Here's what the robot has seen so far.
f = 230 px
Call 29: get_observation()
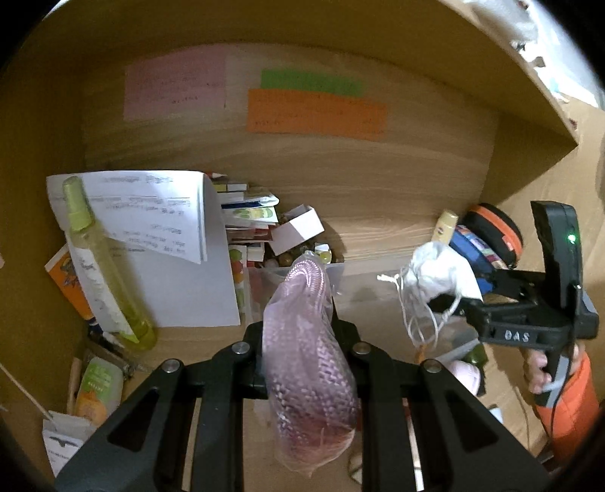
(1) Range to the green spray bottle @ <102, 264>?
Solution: 6.2 in
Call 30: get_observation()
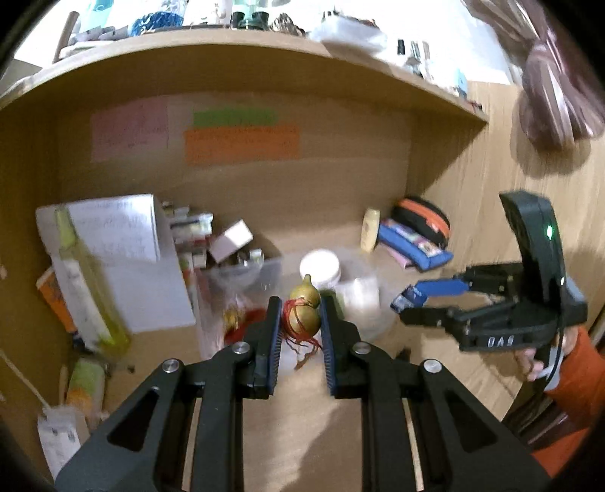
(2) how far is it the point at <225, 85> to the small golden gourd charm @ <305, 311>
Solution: 13.0 in
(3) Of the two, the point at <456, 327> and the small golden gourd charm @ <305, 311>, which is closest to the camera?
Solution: the small golden gourd charm @ <305, 311>
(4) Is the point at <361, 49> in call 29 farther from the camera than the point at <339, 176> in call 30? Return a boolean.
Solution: false
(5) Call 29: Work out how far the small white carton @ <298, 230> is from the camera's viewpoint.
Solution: 11.6 in
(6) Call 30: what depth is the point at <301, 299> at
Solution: 4.4 in
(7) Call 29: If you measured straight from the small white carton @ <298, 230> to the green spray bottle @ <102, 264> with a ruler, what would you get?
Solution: 9.1 in
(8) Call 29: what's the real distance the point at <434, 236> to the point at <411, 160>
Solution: 6.9 in
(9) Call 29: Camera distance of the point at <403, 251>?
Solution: 17.9 in
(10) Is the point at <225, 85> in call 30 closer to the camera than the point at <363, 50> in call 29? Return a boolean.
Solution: false
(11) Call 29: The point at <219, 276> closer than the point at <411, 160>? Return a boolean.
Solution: true
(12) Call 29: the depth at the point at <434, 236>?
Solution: 17.0 in
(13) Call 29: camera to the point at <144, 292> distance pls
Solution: 8.9 in
